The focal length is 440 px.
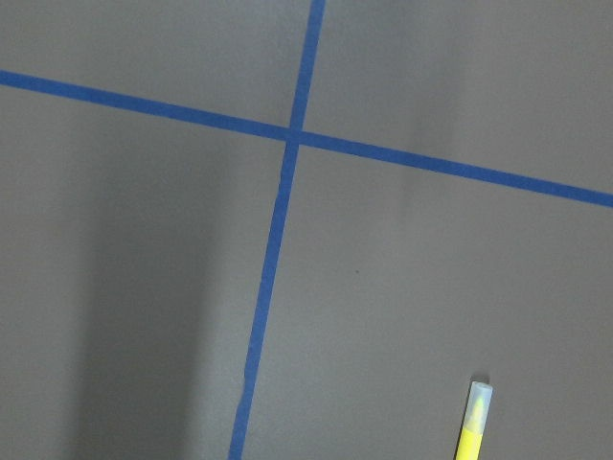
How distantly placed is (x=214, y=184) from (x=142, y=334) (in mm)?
124

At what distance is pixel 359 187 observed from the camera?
33.4 centimetres

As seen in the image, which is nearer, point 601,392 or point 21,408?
point 21,408

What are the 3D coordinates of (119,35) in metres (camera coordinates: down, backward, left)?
(-0.139, -0.318, 0.135)

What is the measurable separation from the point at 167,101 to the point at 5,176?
128 millimetres

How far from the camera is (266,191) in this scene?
12.98 inches

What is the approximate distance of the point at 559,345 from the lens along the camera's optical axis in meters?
0.35

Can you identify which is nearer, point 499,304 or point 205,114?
point 205,114

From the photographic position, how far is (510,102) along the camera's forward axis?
1.110ft

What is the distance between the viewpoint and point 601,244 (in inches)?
13.73

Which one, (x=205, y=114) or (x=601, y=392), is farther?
(x=601, y=392)

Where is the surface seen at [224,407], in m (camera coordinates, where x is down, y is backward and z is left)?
(0.136, -0.334, 0.062)

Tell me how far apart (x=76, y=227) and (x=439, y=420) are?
0.31m

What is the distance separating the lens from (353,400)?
1.116 feet

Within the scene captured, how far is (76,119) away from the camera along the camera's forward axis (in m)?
0.32

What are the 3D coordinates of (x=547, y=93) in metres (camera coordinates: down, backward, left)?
(-0.104, -0.340, -0.186)

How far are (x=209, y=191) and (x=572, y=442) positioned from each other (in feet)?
1.15

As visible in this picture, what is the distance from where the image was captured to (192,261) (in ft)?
1.08

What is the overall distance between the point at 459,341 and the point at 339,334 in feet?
0.31

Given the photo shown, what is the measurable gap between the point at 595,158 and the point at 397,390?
238mm

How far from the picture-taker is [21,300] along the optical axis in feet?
1.05
